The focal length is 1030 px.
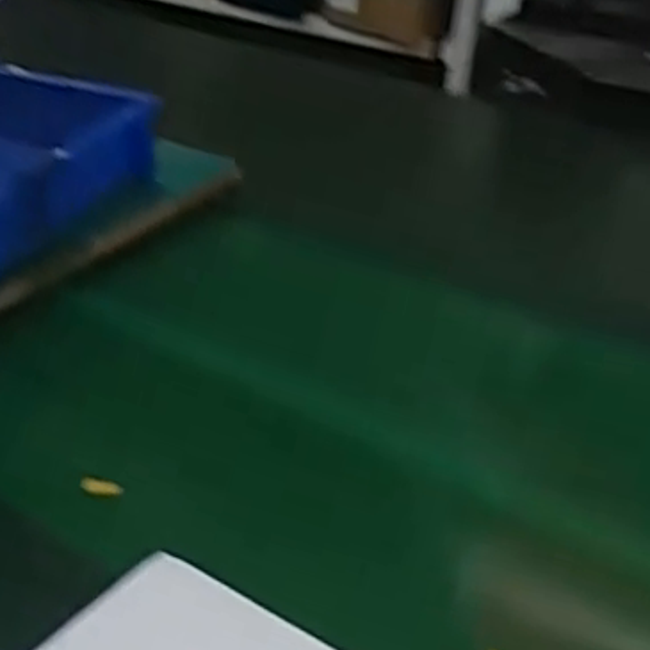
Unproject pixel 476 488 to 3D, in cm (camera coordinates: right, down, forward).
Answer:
(21.5, 23.7, 150.2)

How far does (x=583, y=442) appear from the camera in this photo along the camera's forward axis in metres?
1.47

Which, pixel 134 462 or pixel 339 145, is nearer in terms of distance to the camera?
pixel 134 462

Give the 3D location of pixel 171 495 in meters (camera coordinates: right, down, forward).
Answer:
(-0.115, 0.127, 0.761)

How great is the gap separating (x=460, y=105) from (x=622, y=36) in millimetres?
248

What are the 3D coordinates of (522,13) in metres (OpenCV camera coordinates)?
(0.213, -0.338, 1.275)

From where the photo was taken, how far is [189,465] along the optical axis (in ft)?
2.54

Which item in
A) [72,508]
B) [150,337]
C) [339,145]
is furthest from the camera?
[339,145]

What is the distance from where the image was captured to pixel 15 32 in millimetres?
1391

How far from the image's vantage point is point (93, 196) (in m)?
0.80

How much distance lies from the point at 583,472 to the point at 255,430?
0.79 meters

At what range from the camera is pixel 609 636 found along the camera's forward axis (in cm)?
145.4

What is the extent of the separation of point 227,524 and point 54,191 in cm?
28.5

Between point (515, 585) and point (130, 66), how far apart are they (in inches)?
35.08

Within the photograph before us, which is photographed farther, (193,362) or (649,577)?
(649,577)

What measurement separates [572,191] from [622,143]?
7.8cm

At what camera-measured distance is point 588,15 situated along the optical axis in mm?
1213

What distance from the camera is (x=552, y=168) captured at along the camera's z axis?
1424 millimetres

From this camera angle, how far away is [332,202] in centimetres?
142.4

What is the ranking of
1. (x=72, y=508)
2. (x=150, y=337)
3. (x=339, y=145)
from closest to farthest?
(x=72, y=508) → (x=150, y=337) → (x=339, y=145)

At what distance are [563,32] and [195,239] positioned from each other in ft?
1.91

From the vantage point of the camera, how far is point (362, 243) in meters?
1.45
